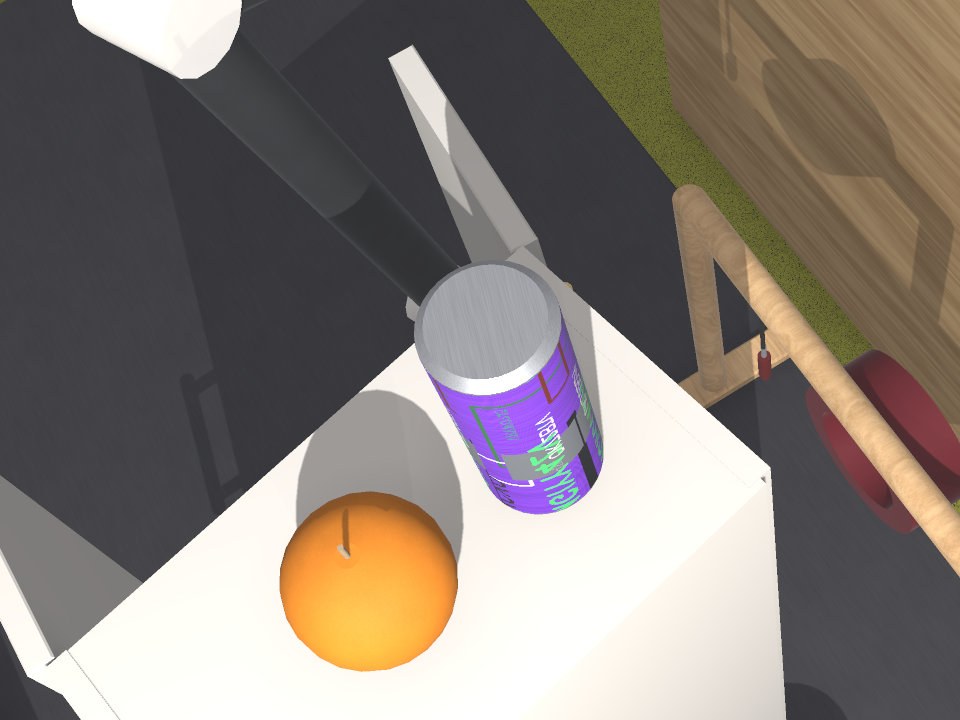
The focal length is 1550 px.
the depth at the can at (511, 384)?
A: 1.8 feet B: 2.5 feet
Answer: A
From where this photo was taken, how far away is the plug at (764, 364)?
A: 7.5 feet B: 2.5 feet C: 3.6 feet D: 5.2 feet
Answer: C
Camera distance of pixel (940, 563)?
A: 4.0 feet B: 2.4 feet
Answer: A
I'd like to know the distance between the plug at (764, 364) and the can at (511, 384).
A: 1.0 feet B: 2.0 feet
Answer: B
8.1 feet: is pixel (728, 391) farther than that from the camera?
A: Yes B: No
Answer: B
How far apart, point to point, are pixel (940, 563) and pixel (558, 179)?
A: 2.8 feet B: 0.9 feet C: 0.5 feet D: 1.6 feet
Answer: D
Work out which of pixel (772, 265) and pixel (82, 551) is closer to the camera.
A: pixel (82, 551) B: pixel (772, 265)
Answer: A
